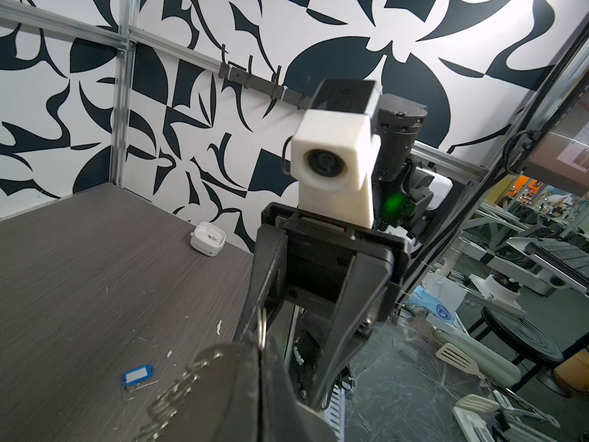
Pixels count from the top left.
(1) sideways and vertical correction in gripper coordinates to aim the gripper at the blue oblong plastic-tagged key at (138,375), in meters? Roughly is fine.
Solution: left 0.20 meters, down 0.32 meters
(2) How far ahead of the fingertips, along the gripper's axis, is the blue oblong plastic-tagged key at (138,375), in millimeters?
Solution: 190 millimeters
